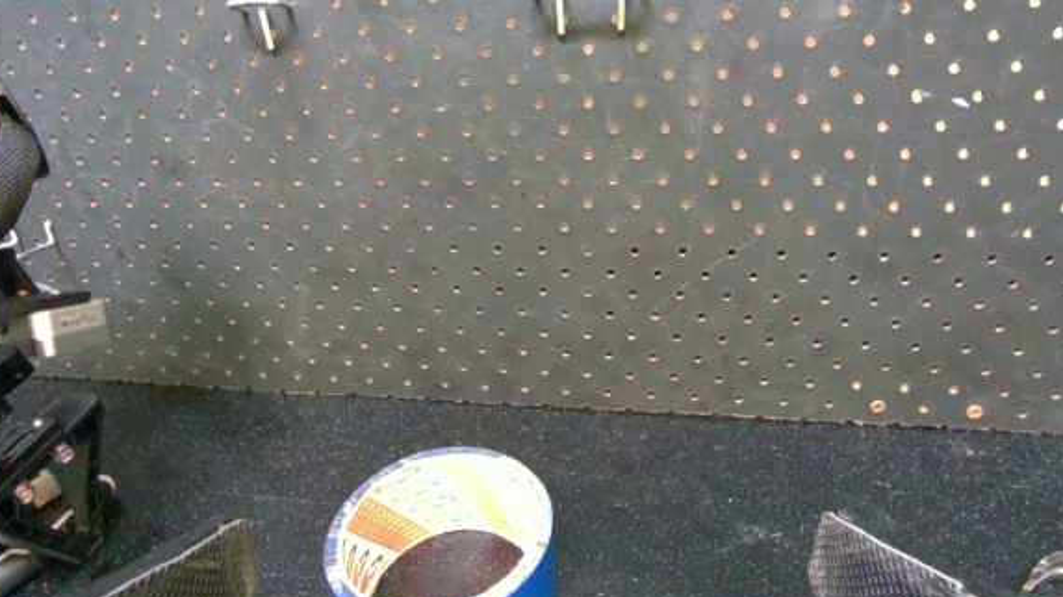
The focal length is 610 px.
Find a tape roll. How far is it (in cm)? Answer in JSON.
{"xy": [455, 492], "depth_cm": 28.1}
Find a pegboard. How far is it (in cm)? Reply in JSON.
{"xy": [755, 206], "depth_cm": 31.3}
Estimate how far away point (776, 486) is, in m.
0.320
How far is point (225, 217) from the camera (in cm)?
37.1
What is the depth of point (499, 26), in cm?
29.9
